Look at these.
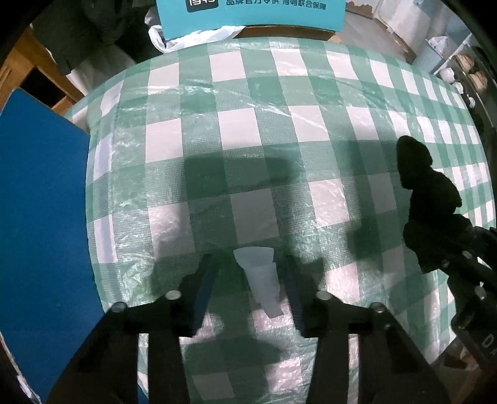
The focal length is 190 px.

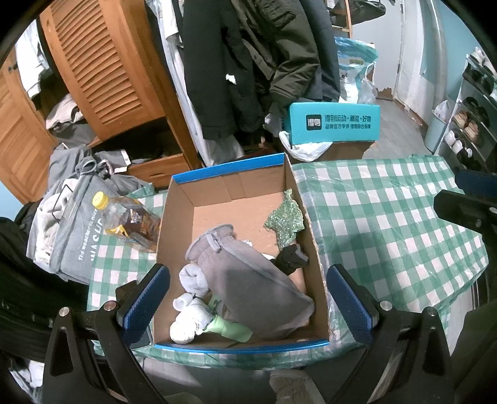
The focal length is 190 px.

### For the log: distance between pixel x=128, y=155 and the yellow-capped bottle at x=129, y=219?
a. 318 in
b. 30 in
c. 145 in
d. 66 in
b

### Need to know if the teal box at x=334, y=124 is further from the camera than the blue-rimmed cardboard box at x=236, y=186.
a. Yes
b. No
a

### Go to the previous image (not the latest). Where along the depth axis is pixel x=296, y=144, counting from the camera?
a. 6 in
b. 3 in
a

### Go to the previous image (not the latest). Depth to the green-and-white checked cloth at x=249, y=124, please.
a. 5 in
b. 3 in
a

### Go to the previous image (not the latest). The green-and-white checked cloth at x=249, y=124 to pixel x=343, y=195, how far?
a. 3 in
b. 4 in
b

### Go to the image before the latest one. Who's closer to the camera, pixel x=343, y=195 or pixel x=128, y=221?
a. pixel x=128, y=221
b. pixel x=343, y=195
a

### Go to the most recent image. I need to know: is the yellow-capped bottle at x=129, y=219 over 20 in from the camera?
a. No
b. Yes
a

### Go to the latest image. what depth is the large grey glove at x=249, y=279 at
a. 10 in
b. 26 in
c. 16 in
a

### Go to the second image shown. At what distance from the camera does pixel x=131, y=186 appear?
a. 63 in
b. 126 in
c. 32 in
c

